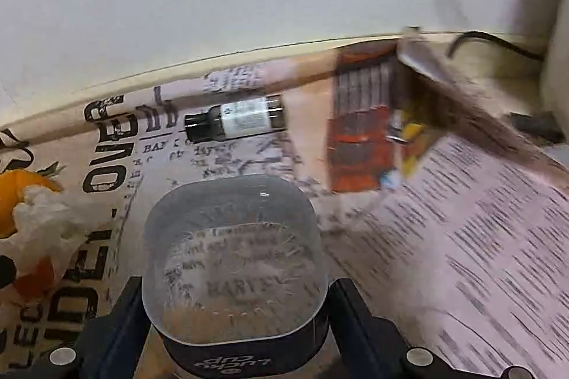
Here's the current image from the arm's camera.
The estimated width of the small dark bottle is 0.028 metres.
The longest visible dimension of the small dark bottle is 0.076 metres.
